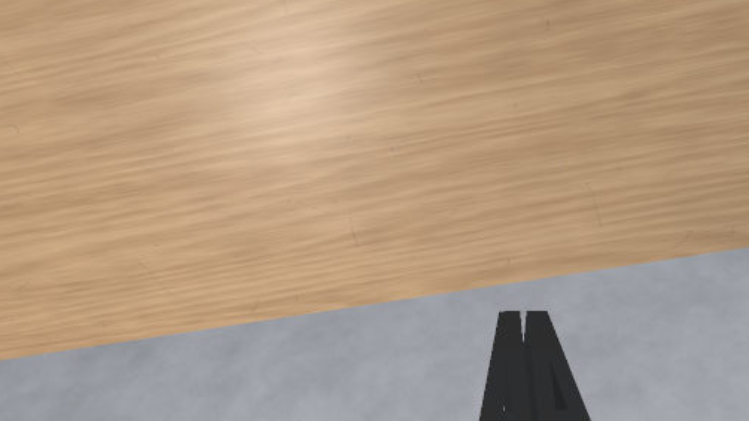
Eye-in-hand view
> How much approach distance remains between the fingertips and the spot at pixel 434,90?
About 13.4 inches along the axis.
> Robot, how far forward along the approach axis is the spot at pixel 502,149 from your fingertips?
About 13.4 inches along the axis.
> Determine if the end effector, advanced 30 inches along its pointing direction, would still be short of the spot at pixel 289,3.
no
